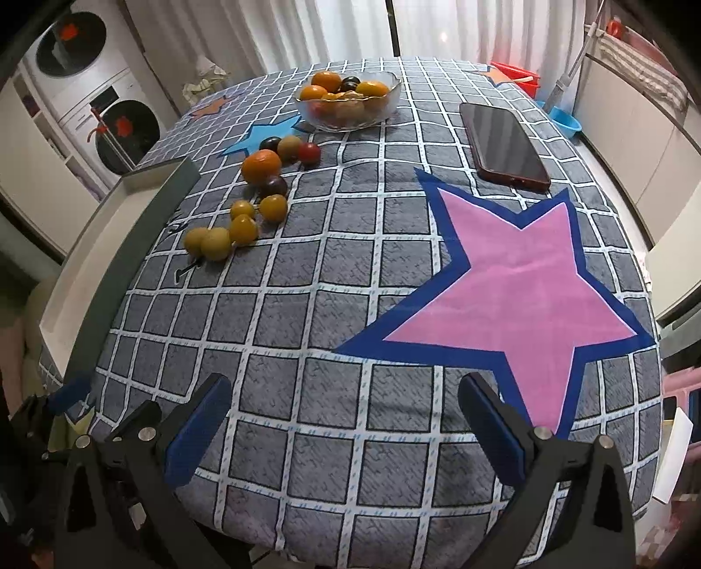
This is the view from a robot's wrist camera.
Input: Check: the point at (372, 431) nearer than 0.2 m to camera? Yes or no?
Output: Yes.
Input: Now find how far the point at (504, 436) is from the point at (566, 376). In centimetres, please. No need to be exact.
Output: 10 cm.
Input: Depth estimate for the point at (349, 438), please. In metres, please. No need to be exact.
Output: 0.13 m.
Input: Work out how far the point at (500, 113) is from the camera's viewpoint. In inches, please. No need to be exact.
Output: 9 in.
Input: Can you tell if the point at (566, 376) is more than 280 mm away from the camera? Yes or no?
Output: No.
